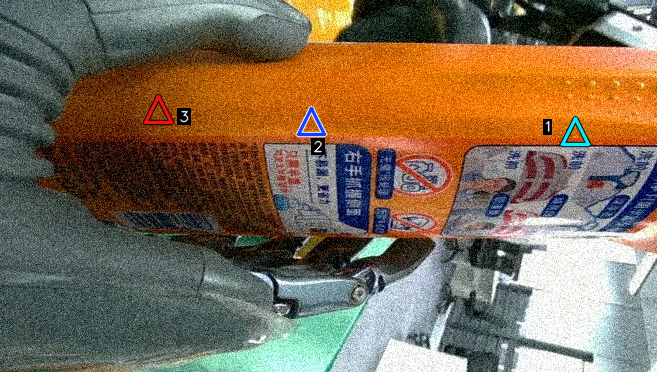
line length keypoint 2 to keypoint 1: 0.071 metres
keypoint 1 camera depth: 0.089 metres
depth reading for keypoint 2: 0.092 metres
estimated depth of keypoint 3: 0.095 metres
